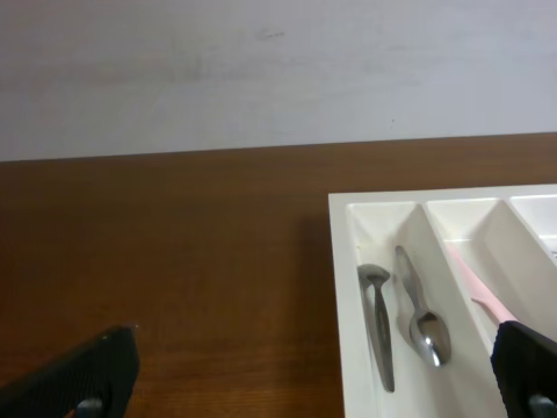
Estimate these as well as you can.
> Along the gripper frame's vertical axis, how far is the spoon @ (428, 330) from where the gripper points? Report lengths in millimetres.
Down: 136 millimetres
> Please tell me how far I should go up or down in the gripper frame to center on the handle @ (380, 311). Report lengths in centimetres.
Down: 14.0 centimetres
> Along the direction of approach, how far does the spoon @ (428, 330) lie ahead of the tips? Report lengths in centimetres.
14.6 centimetres
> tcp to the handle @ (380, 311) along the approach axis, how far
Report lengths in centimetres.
17.2 centimetres
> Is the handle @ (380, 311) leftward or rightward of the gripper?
Right
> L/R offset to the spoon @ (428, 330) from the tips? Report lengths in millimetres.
Right: 85 millimetres
